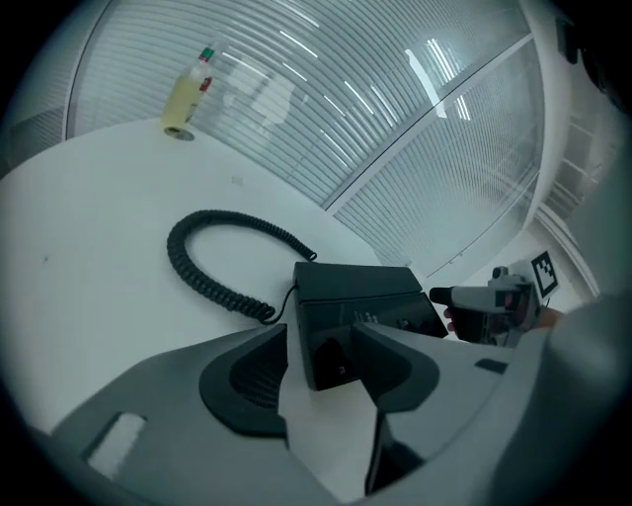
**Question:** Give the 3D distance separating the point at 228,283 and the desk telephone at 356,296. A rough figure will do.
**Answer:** Just about 13 cm.

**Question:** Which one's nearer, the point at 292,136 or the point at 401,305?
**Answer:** The point at 401,305 is in front.

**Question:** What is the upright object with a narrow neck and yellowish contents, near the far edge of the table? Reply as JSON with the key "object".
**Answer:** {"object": "bottle"}

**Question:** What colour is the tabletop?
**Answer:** The tabletop is white.

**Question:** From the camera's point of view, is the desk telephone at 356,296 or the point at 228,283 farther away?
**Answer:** The desk telephone at 356,296, by depth.

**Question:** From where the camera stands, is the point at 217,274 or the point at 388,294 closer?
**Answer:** The point at 217,274, it seems.

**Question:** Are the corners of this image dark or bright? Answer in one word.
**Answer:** Dark

